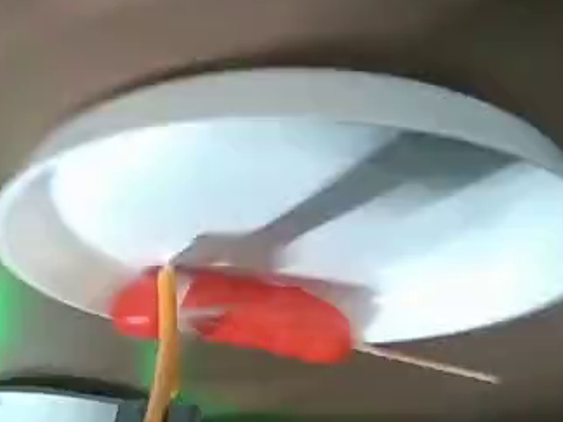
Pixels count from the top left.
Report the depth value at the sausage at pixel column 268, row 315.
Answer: The sausage at pixel column 268, row 315 sits about 25.5 cm away.
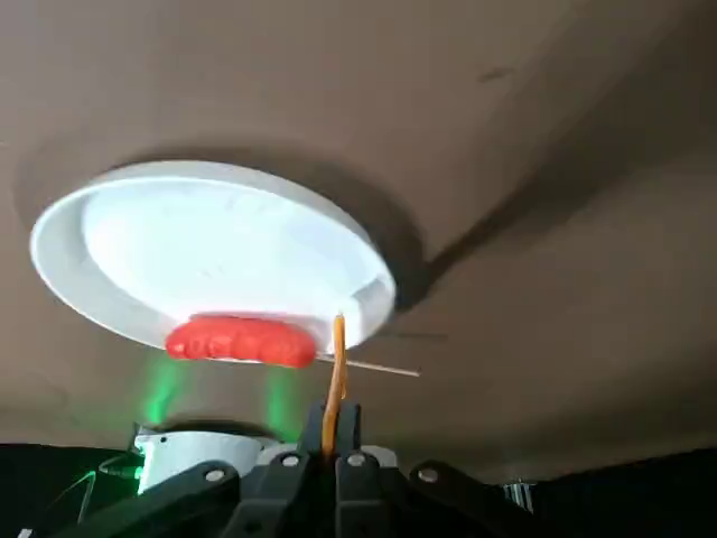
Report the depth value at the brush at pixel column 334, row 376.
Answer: The brush at pixel column 334, row 376 sits about 16.6 cm away.
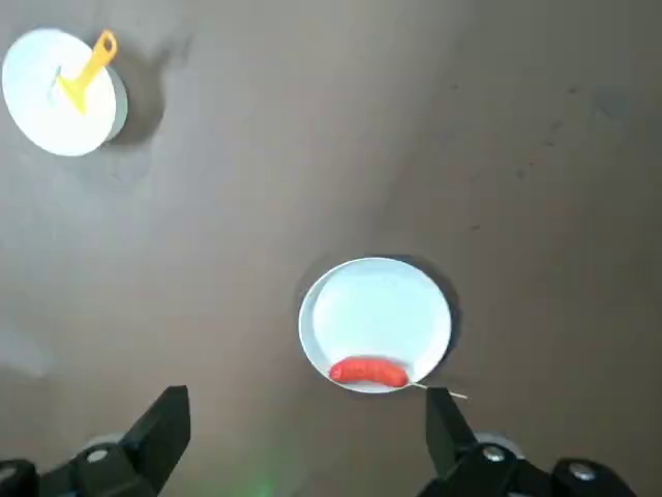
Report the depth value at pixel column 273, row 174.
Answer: Pixel column 273, row 174 sits about 46.1 cm away.
